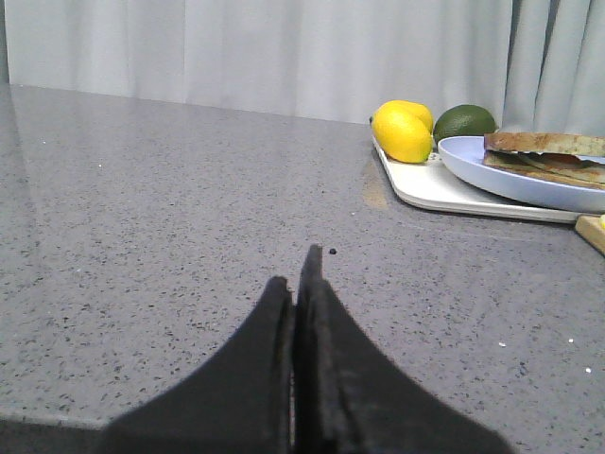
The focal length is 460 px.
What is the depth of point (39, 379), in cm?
20.4
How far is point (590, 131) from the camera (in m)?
0.771
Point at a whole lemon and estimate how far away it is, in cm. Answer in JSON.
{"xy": [402, 134], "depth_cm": 54.7}
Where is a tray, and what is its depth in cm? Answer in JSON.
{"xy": [427, 186], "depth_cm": 49.3}
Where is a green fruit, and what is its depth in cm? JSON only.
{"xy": [467, 118], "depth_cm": 60.3}
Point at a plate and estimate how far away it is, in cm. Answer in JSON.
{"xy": [558, 199], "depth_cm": 42.3}
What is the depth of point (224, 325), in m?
0.249
